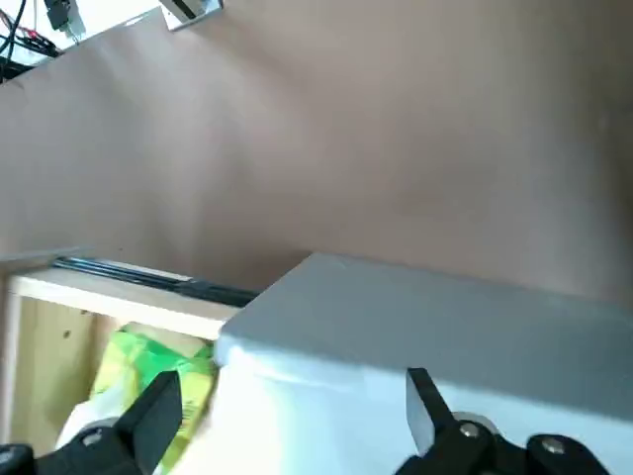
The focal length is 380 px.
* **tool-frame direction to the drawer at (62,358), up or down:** Down.
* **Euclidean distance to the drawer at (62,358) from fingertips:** 31 cm.
